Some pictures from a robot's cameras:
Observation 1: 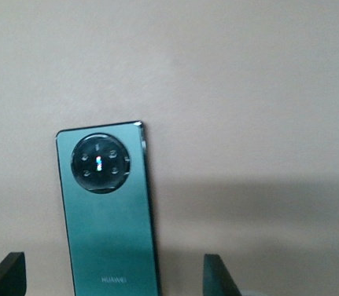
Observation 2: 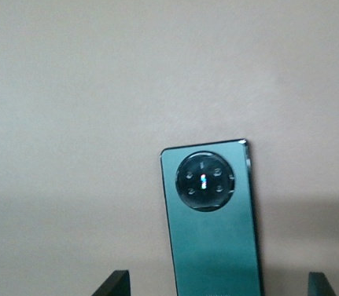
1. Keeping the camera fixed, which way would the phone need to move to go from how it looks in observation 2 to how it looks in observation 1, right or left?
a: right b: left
b
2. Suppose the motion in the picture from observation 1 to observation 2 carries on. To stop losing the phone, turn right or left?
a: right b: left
a
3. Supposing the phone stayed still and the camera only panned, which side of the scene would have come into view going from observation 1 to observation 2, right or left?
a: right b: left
b
